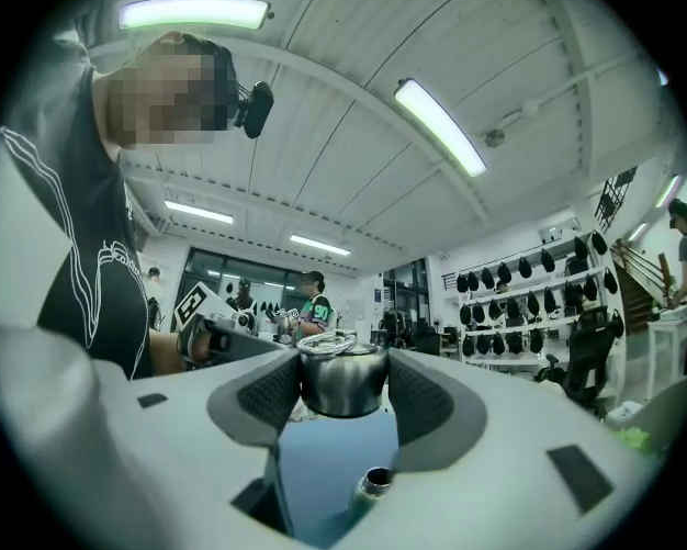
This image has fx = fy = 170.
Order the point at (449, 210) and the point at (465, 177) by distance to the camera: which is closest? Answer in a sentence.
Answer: Of the point at (449, 210) and the point at (465, 177), the shallower in depth is the point at (465, 177).
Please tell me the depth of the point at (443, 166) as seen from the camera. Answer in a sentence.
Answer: The camera depth at the point at (443, 166) is 144 cm.
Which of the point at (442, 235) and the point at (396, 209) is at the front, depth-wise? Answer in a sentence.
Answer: Comparing the point at (442, 235) with the point at (396, 209), the nearer to the camera is the point at (396, 209).
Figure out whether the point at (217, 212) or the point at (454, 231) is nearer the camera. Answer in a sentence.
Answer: Looking at the point at (454, 231) and the point at (217, 212), what sits nearer the lens is the point at (217, 212).
